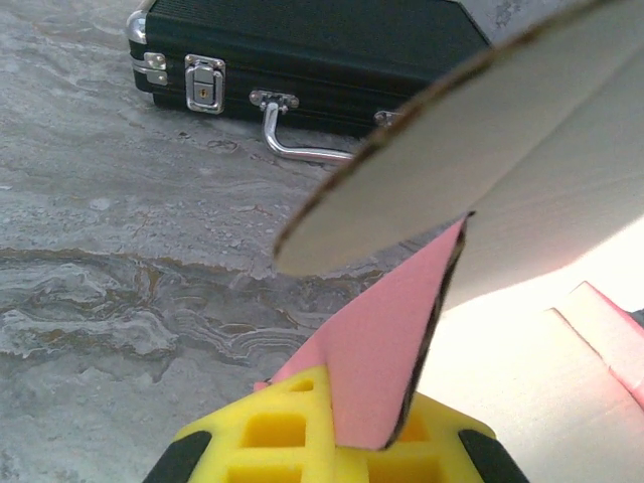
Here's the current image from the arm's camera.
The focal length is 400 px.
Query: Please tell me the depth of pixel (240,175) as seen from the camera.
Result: About 27.1 cm
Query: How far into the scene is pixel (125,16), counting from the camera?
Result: About 39.3 cm
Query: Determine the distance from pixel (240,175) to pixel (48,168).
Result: About 11.6 cm
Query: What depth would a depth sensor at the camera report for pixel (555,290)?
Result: About 20.8 cm
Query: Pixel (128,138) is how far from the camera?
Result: About 27.3 cm
